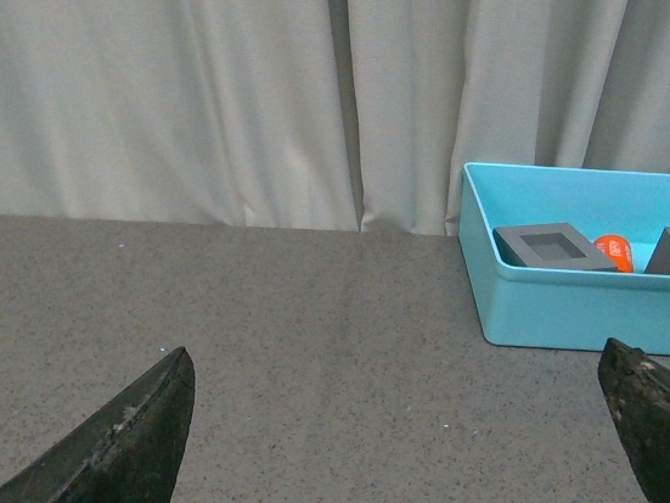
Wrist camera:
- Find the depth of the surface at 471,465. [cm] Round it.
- Approximately 37 centimetres.
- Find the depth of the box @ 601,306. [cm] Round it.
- Approximately 44 centimetres.
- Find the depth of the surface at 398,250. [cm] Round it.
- Approximately 65 centimetres.
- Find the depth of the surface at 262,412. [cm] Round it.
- Approximately 41 centimetres.
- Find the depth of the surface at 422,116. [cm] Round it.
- Approximately 60 centimetres.
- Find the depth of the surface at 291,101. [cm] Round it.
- Approximately 59 centimetres.
